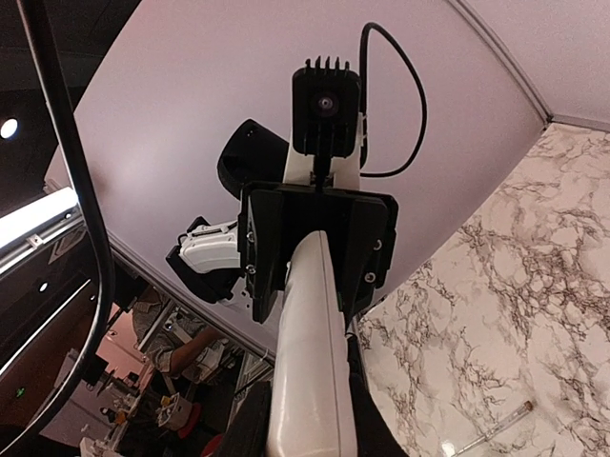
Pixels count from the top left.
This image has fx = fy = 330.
Q: Is the distance from the camera to point x=23, y=351 greater than the distance to point x=284, y=208? Write 1 for yes and 0 for no.
A: 1
Q: Is point x=240, y=140 or point x=192, y=442 the nearer one?
A: point x=240, y=140
Q: Compute the depth of point x=226, y=100 in camera coordinates. In cm, please. Just the number.
A: 69.1
Q: closest to cam between point x=546, y=364 and point x=168, y=317?
A: point x=546, y=364
Q: Give me the direct distance from point x=192, y=442 to point x=284, y=208. In cm, please. Just the number.
A: 274.8
Q: What's the distance between point x=546, y=364 and point x=168, y=317 in cm? Just the number.
A: 116.0
